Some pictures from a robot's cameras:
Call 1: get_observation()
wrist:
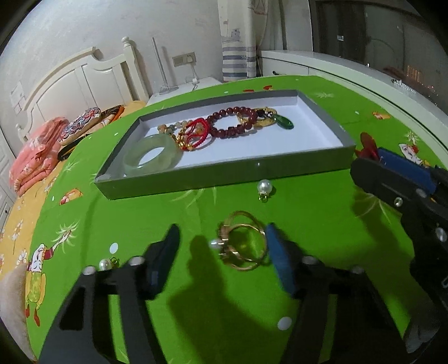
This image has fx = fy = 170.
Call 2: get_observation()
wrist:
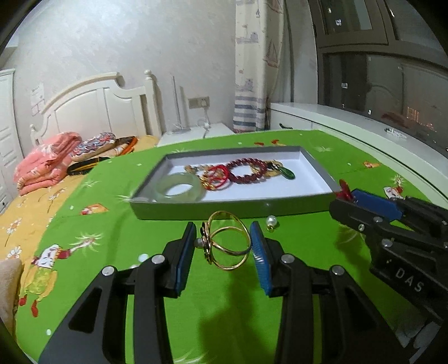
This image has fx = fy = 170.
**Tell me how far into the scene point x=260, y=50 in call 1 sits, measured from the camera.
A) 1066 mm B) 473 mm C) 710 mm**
C

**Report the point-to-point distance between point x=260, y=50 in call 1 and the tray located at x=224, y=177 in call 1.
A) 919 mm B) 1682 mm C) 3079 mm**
A

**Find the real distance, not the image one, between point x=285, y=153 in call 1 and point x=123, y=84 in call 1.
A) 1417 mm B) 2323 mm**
A

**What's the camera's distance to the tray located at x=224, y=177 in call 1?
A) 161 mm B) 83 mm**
A

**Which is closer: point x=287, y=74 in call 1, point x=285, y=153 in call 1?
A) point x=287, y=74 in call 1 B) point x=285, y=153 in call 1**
B

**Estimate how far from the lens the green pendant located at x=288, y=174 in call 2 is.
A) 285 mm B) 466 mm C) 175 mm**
A

